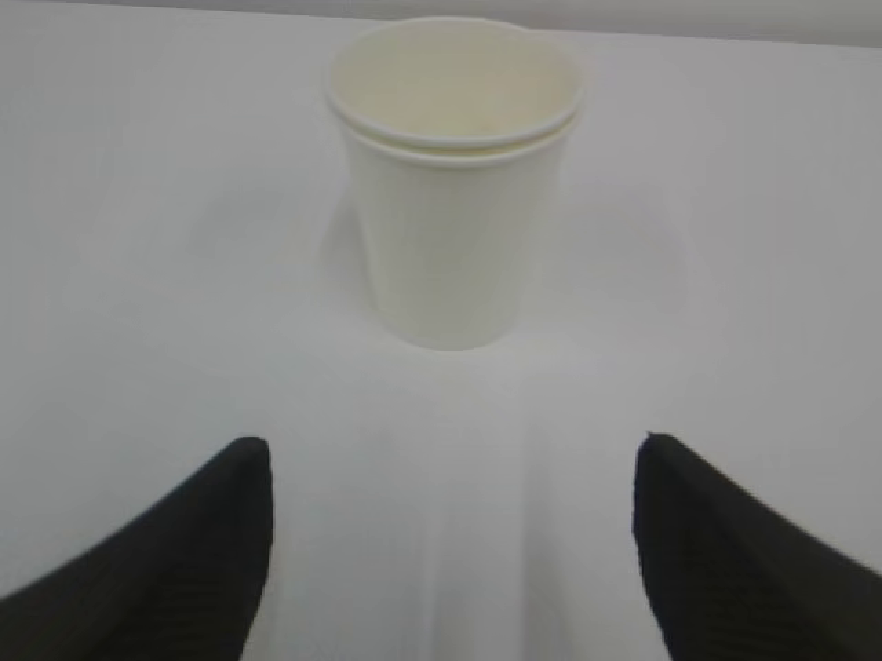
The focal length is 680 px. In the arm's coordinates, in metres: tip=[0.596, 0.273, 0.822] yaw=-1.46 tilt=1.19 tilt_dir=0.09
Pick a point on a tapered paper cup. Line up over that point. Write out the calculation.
Tapered paper cup: at (455, 181)
Going straight down, the gripper lands at: (435, 626)
Offset right in the picture: about -0.001 m
Offset up in the picture: about 0.082 m
Picture right, in the arm's axes = (cos(yaw), sin(yaw)) = (cos(-1.46), sin(-1.46)) = (0.111, -0.994)
Picture up, in the arm's axes = (-sin(yaw), cos(yaw)) = (0.994, 0.111)
Move = offset right * picture right + offset up * picture up = -0.001 * (0.111, -0.994) + 0.082 * (0.994, 0.111) = (0.081, 0.010) m
Target = tip + move = (0.596, 0.273) + (0.081, 0.010) = (0.677, 0.283) m
Length of the move = sqrt(0.081^2 + 0.010^2) = 0.082 m
Lined up already (within 0.02 m)? 0.082 >= 0.02, so no
